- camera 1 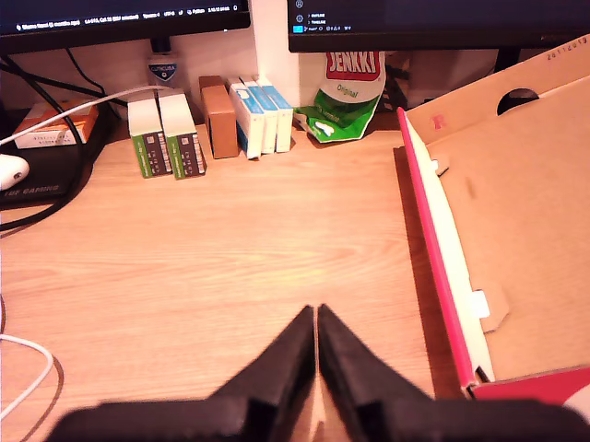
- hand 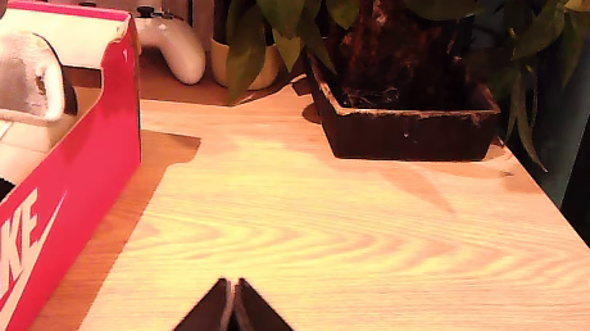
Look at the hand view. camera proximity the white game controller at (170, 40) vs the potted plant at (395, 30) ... The potted plant.
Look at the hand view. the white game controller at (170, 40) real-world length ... 7 centimetres.
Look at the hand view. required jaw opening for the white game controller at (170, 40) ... 4 centimetres.
